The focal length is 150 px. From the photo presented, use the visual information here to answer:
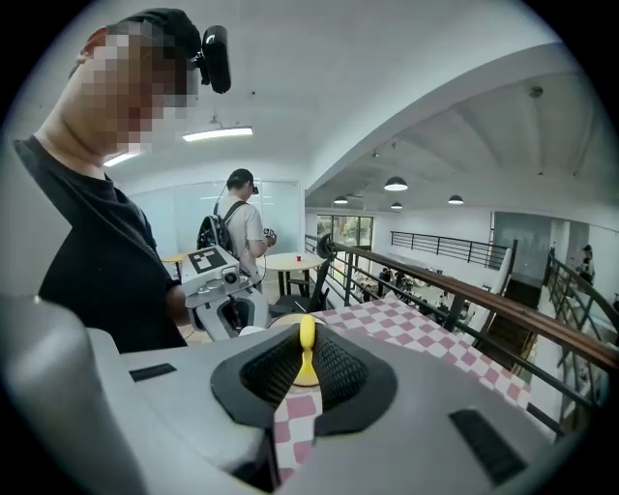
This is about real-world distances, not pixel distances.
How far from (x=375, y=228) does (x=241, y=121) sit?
18.970ft

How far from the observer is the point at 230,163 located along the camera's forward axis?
2604mm

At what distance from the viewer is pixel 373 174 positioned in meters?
4.028

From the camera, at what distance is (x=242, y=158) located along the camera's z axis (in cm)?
261.1

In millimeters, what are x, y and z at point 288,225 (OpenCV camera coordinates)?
(-484, -534, 3153)

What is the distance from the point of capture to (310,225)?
544.8 cm

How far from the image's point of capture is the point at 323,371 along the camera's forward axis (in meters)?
0.078

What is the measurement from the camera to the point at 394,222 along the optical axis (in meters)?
5.961

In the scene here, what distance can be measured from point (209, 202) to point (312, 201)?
3256 mm

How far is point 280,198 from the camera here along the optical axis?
2996 millimetres

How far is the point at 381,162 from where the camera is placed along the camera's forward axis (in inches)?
129.26

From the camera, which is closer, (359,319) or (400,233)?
(359,319)

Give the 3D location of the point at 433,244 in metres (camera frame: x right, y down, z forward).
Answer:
(4.560, -0.218, 4.443)

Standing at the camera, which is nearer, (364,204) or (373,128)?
(373,128)

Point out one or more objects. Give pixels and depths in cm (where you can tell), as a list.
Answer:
- backpack [212, 233]
- yellow brush handle [307, 345]: 9.1 cm

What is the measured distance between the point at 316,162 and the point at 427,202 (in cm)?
450.3

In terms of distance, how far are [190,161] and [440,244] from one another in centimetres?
775.7

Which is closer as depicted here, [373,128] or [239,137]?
[373,128]
